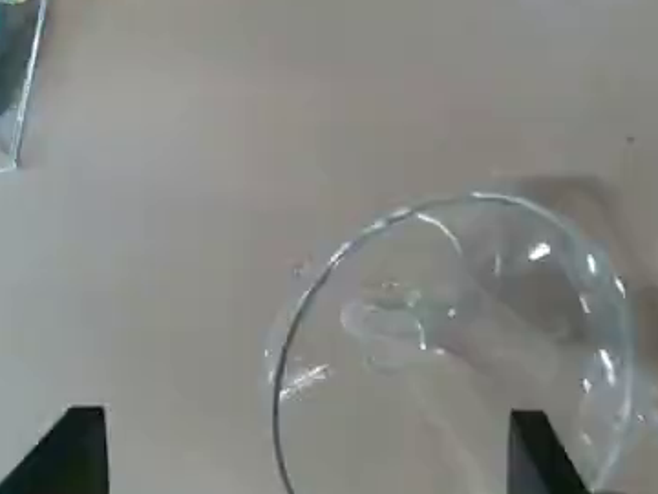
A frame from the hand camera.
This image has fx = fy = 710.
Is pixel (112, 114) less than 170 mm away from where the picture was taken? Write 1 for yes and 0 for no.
0
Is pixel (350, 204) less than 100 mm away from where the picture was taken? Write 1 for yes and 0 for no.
0
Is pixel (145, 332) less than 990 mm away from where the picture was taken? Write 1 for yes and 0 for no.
1
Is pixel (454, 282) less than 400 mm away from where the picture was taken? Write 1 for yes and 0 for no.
1
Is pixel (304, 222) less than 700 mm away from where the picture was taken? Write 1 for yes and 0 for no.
1
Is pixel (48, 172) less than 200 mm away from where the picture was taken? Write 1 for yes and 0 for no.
0
